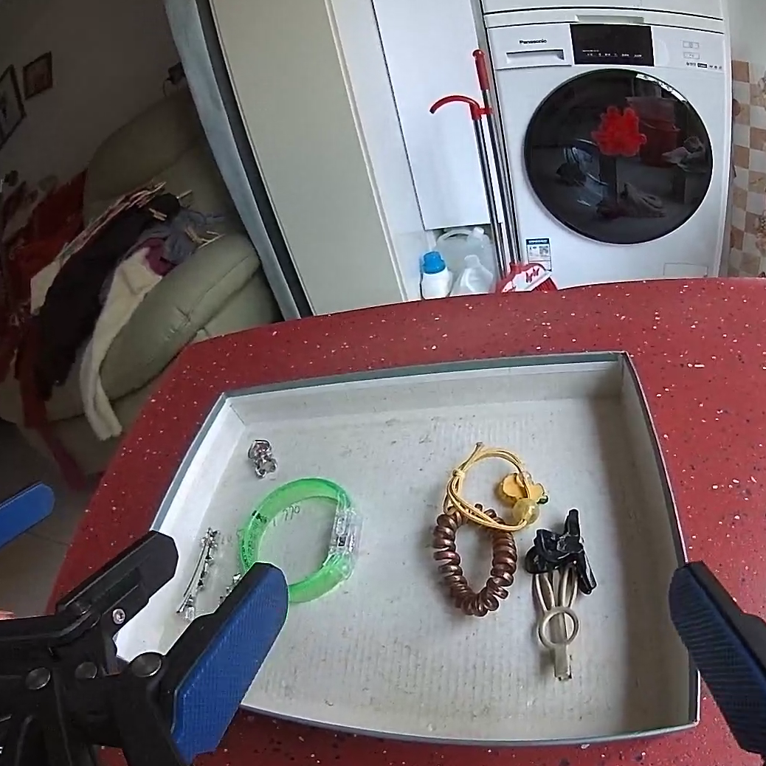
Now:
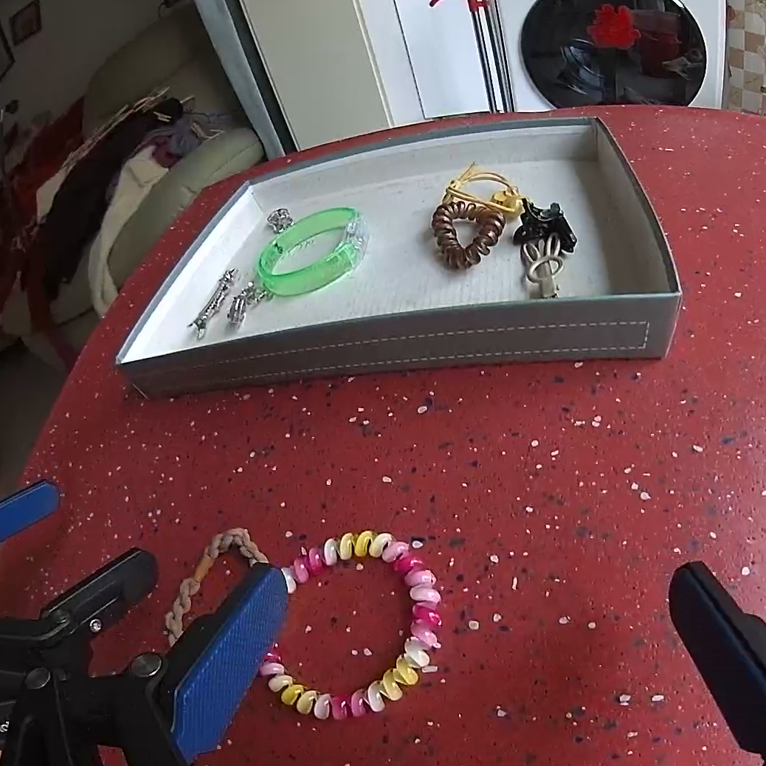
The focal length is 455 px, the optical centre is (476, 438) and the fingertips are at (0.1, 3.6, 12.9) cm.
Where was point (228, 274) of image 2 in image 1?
[210, 535]
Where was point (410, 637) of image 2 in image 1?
out of view
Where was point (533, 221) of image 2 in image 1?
[548, 557]
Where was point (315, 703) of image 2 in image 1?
out of view
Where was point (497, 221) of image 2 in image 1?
[508, 547]
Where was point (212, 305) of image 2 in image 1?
[198, 580]
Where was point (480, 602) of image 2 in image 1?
out of view
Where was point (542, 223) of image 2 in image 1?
[558, 559]
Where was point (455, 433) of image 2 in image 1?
out of view
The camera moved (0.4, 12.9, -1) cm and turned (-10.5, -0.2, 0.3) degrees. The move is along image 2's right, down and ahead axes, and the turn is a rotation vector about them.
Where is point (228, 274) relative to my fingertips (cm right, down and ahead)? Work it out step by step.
Match in image 1: (210, 535)
Lens distortion: too large to triangulate
Depth by eye ≈ 26.3 cm
Right of the camera ≈ -17.0 cm
Down from the camera ≈ -11.2 cm
From the fingertips = (right, down, depth) - fingertips = (-17.0, -11.2, 26.3) - (0.1, 3.6, 12.9) = (-17.1, -14.8, 13.4) cm
If I closed now, would that point be between the fingertips? no
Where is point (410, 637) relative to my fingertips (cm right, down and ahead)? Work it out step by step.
Match in image 1: out of view, so can't triangulate
Depth by eye ≈ 13.2 cm
Right of the camera ≈ -2.1 cm
Down from the camera ≈ 6.3 cm
From the fingertips = (right, down, depth) - fingertips = (-2.1, 6.3, 13.2) - (0.1, 3.6, 12.9) = (-2.2, 2.7, 0.3) cm
If I closed now, would that point be between the fingertips? no
